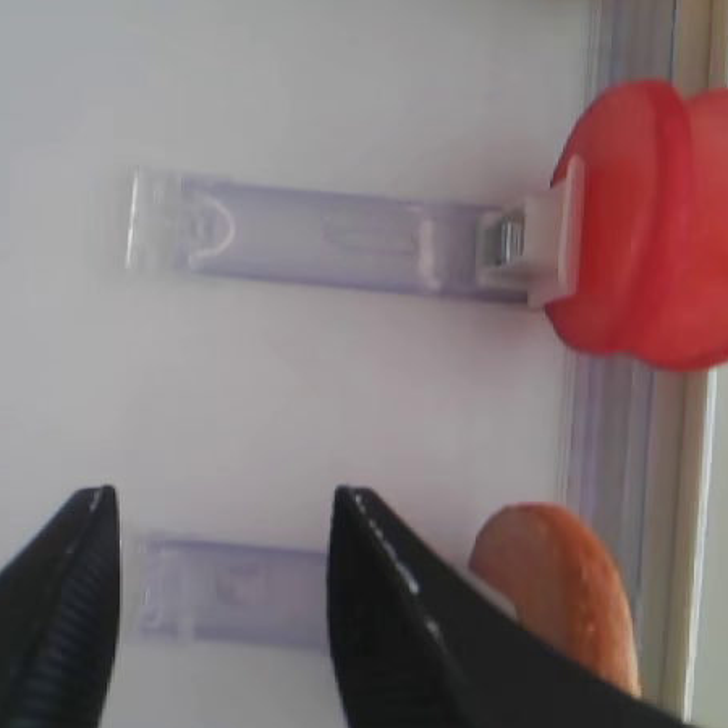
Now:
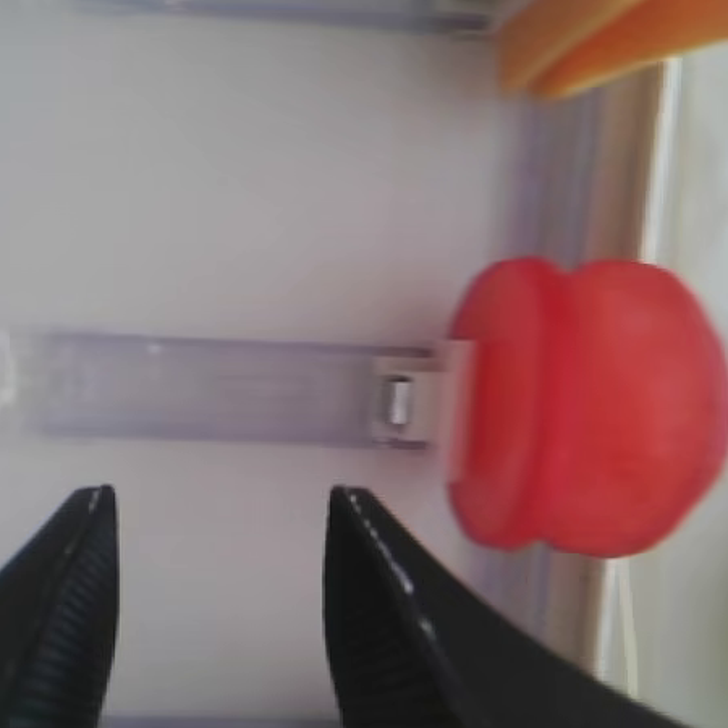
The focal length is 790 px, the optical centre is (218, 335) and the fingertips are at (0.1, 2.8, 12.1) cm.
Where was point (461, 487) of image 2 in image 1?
[570, 305]
